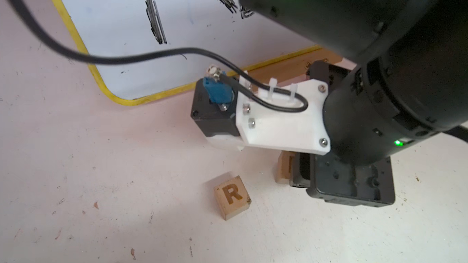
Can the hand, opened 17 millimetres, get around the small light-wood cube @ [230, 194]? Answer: No.
